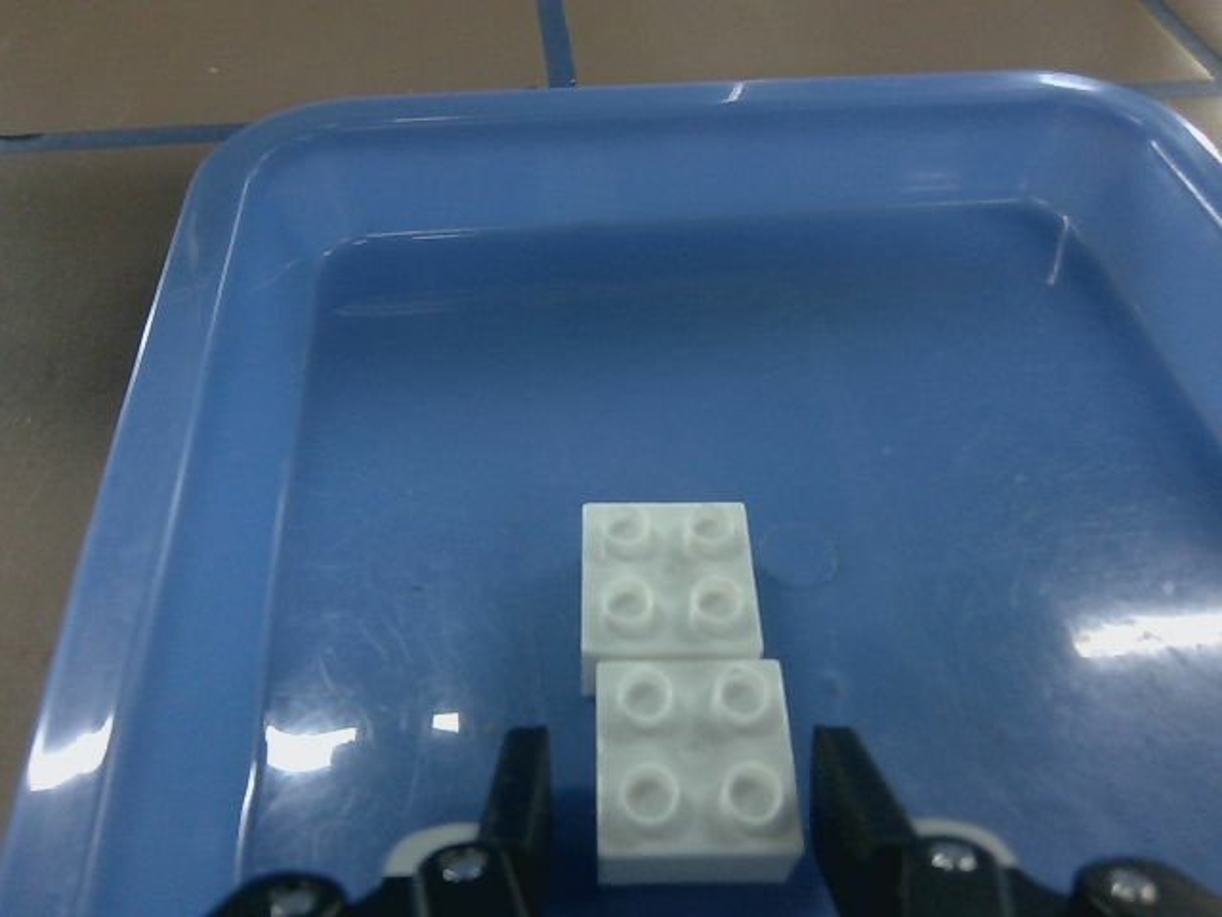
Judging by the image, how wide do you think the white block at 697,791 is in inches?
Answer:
1.2 inches
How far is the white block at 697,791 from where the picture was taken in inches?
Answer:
5.4 inches
